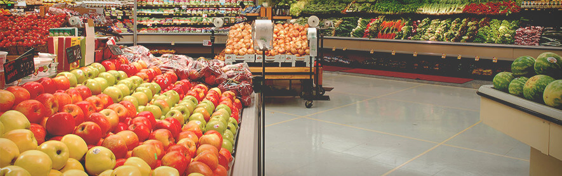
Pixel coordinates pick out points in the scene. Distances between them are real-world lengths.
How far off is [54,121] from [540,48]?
27.0 ft

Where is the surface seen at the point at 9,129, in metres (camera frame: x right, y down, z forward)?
(-0.99, 0.15, 1.49)

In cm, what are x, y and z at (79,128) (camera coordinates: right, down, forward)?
(-85, 17, 173)

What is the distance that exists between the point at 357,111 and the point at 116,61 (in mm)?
3665

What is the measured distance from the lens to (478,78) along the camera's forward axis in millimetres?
8703

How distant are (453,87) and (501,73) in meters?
5.39

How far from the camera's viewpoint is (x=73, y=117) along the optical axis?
69.4 inches

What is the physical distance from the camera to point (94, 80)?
2.45m

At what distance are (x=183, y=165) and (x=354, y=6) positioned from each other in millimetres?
9723

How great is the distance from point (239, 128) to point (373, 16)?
8.54 meters

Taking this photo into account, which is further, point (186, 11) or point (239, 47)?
point (186, 11)

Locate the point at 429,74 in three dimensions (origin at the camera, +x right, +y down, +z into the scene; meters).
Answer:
(3.40, -0.31, 9.38)

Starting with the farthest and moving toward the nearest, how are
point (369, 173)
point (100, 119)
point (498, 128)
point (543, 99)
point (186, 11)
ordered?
1. point (186, 11)
2. point (369, 173)
3. point (498, 128)
4. point (543, 99)
5. point (100, 119)

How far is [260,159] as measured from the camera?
2.09 meters

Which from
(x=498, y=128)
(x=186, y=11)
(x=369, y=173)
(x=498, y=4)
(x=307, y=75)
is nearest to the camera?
(x=498, y=128)

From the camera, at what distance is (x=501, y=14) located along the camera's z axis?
838 centimetres

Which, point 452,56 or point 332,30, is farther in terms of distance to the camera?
point 332,30

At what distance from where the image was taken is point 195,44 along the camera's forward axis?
1187 centimetres

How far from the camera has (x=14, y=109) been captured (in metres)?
1.68

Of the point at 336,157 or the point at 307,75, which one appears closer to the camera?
the point at 336,157

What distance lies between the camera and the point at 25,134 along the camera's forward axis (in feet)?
4.69

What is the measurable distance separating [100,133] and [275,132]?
122 inches

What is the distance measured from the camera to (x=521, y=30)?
7.99 m
